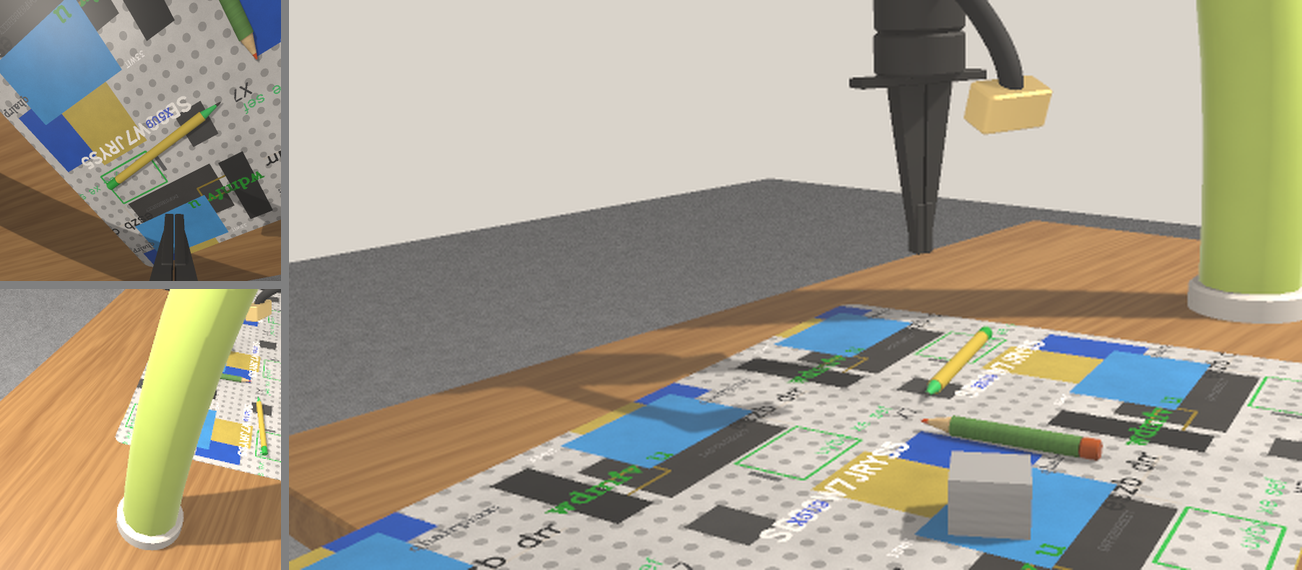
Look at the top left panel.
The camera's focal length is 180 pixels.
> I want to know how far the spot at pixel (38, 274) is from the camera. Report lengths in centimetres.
29.4 centimetres
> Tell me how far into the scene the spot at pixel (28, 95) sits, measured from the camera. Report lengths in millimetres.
190 millimetres
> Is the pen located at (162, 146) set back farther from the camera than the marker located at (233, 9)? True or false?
True
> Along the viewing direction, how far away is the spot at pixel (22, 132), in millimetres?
206 millimetres
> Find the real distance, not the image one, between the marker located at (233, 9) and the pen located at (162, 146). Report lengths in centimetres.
12.1 centimetres
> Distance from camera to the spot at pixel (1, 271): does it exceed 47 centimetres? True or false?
False
